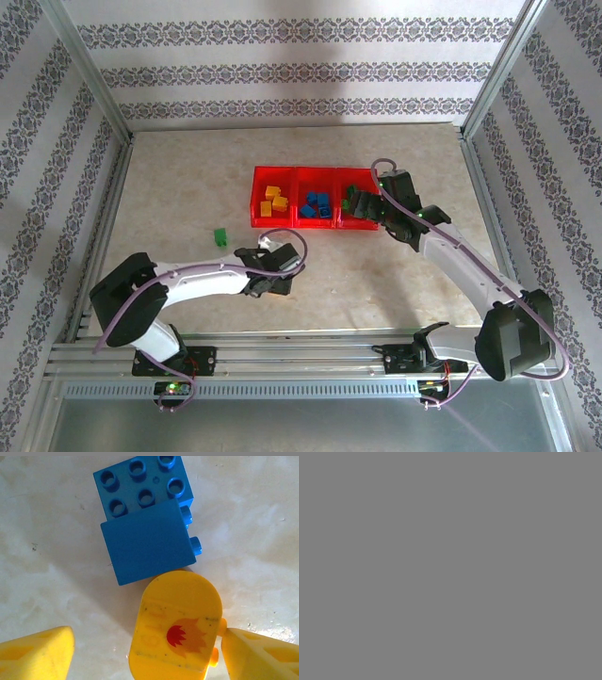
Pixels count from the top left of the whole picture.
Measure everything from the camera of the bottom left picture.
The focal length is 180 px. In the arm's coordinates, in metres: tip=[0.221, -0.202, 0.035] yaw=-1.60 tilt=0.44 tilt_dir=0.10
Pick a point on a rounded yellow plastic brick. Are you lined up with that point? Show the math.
Rounded yellow plastic brick: pixel (175, 629)
Where the gripper would land: (147, 636)
Gap right in the image ≈ 0.014 m
Gap up in the image ≈ 0.005 m
Image right, in the arm's axes = (cos(yaw), sin(yaw)) = (cos(-1.60), sin(-1.60)) = (-0.029, -1.000)
Image up, in the arm's axes = (-sin(yaw), cos(yaw)) = (1.000, -0.029)
Move = gap right × image right + gap up × image up = 0.014 × (-0.029, -1.000) + 0.005 × (1.000, -0.029) = (0.005, -0.014) m
New position = tip + move = (0.221, -0.202) + (0.005, -0.014) = (0.226, -0.216) m
Length of the move = √(0.005² + (-0.014)²) = 0.015 m
Lined up (within 0.02 m)? 0.015 < 0.02, so yes
